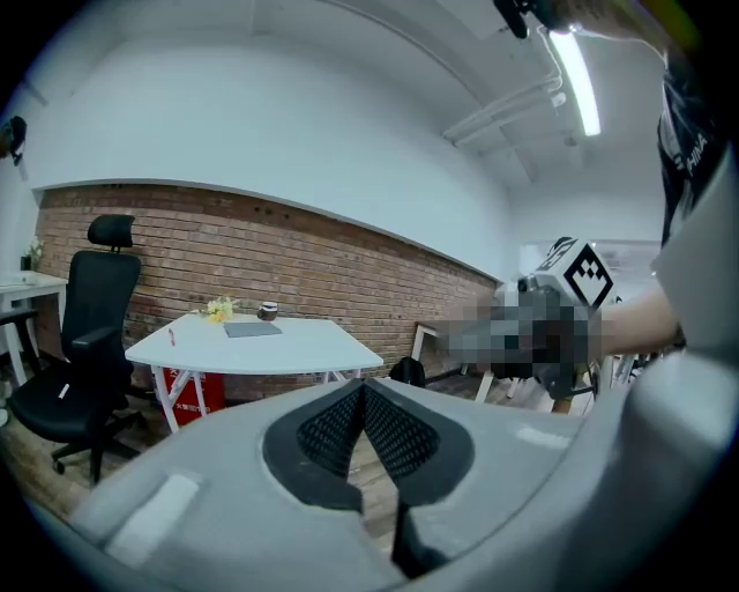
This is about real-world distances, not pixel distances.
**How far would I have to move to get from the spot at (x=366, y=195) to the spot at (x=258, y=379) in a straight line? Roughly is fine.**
1480 mm

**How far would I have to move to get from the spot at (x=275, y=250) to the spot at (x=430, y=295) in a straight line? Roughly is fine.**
1433 mm

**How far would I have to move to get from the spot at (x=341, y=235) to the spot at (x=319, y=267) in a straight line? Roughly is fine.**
284 mm

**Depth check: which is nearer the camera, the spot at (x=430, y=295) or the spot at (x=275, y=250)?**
The spot at (x=275, y=250)

